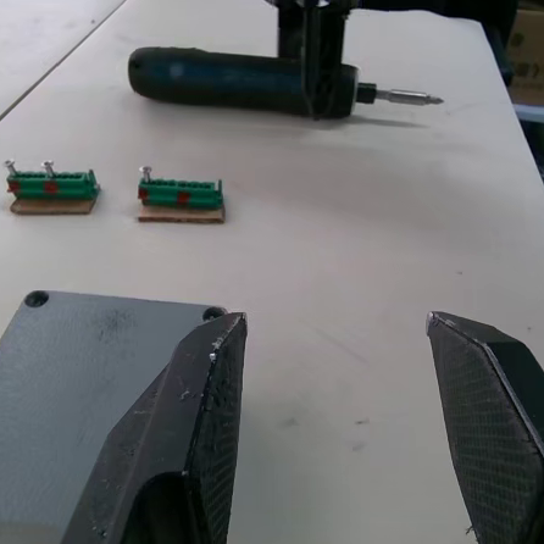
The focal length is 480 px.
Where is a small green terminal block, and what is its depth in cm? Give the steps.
Pixel: (154, 192)
Endpoints: (139, 185), (222, 196)
Span in the image = sqrt((222 - 139)^2 + (196 - 185)^2) = 84 px
Real span ≈ 4.7 cm
Depth = focal length * real span / span in the image = 480 * 4.7 / 84 = 26.9 cm
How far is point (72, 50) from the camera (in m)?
0.436
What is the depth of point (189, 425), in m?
0.062
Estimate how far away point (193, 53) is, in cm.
34.4
